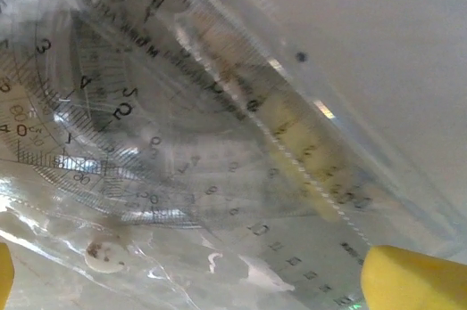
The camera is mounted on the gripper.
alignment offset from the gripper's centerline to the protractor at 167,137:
5 mm left and 34 mm up
